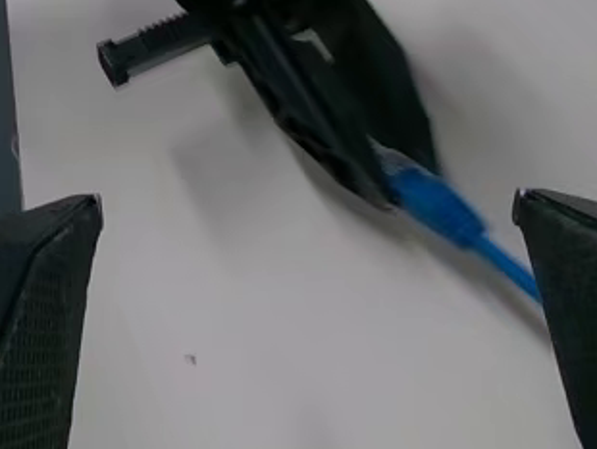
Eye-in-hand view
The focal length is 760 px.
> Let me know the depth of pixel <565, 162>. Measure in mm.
234 mm.
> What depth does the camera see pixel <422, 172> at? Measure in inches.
8.3 in.
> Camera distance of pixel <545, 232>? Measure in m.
0.101 m.
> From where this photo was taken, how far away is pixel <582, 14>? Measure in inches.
10.6 in.
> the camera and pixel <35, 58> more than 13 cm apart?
Yes.
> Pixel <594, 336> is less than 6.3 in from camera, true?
Yes.
